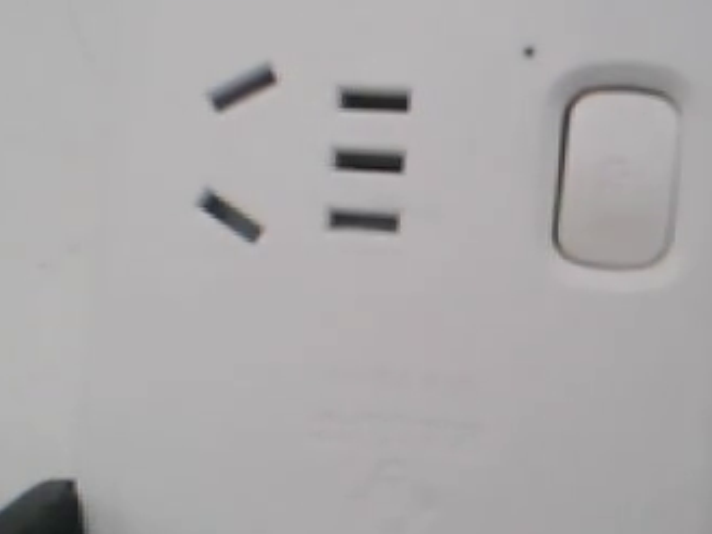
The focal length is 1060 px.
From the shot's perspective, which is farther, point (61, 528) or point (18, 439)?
point (18, 439)

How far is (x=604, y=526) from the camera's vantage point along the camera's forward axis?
0.097 m

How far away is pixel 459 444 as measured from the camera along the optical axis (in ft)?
0.331

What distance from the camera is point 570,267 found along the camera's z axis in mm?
101

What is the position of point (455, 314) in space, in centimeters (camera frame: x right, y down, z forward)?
(1.0, 0.5, 10.3)

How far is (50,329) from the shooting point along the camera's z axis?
0.147 metres

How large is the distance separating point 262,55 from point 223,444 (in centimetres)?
4.0

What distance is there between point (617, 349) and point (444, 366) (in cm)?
1.7

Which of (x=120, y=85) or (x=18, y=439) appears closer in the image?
(x=120, y=85)

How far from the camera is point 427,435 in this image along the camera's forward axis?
10.1 cm

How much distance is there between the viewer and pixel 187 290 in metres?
0.109

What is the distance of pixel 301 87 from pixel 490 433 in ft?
0.129

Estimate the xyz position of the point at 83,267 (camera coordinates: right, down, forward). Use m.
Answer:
(-0.037, 0.000, 0.147)

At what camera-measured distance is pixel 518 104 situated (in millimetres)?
103

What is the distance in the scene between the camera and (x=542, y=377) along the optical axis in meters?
0.100

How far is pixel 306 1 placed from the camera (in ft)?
0.359

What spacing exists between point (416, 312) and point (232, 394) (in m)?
0.020

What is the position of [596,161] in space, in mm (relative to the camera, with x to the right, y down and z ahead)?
(23, -10, 101)

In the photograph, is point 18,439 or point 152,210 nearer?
point 152,210

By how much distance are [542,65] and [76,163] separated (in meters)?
0.072
